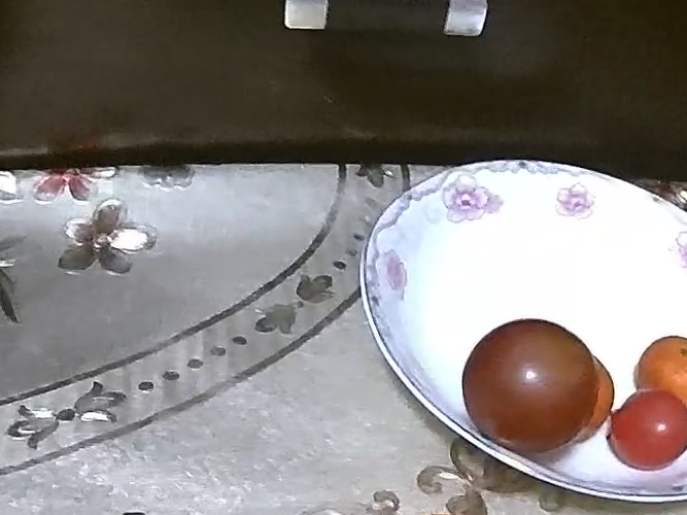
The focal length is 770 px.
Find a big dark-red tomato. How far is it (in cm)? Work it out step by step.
Pixel: (530, 383)
Opposite edges: (486, 436), (581, 341)
Span in the image = sqrt((581 - 486)^2 + (436 - 341)^2) = 134 px
True span: about 4.0 cm
Depth = focal length * true span / span in the image = 770 * 4.0 / 134 = 23.0 cm
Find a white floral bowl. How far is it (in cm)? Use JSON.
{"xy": [577, 260], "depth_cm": 32.3}
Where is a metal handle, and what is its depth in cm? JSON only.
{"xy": [386, 4], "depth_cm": 29.8}
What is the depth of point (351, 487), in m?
0.252
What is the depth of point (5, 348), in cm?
28.5
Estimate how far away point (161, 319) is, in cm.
30.0
